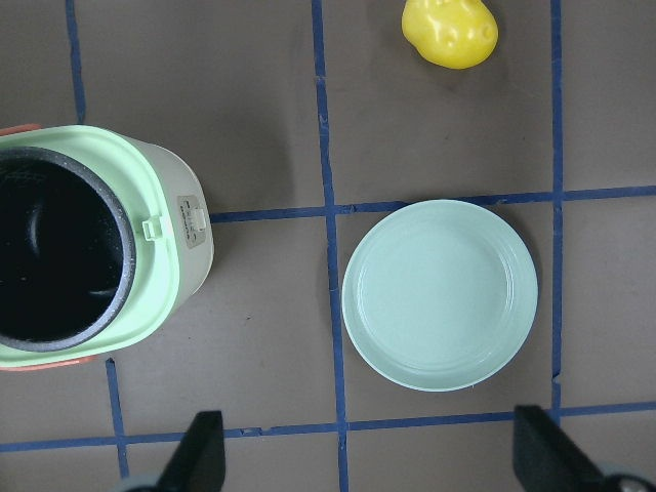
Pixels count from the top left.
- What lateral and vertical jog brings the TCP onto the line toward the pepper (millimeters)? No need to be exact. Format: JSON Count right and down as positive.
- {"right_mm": 96, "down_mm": -230}
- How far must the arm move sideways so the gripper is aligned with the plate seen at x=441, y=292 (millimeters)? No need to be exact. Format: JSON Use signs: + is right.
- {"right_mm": 104}
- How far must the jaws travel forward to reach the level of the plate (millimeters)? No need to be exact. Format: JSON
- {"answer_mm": 341}
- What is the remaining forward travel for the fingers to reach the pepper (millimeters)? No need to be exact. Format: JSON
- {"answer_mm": 292}
